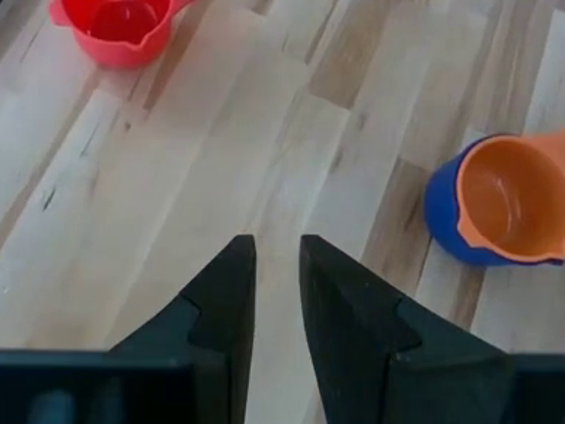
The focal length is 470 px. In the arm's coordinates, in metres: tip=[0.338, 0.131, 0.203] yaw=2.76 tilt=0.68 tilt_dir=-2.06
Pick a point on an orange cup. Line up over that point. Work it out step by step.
Orange cup: pixel (513, 194)
Where the gripper would land: (229, 308)
Offset right in the picture ~ 0.206 m
Offset up in the picture ~ 0.080 m
Picture right, in the arm's axes = (cos(yaw), sin(yaw)) = (cos(2.76), sin(2.76)) = (-0.928, 0.372)
Picture up, in the arm's axes = (-sin(yaw), cos(yaw)) = (-0.372, -0.928)
Move = offset right * picture right + offset up * picture up = 0.206 * (-0.928, 0.372) + 0.080 * (-0.372, -0.928) = (-0.221, 0.002) m
New position = tip + move = (0.338, 0.131) + (-0.221, 0.002) = (0.117, 0.133) m
Distance to move = sqrt((-0.221)**2 + 0.002**2) = 0.221 m
Lined up already (within 0.02 m)? 0.221 >= 0.02, so no
